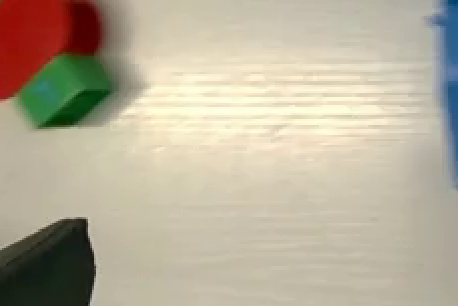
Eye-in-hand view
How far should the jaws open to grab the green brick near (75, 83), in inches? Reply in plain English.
Just about 1.6 inches.
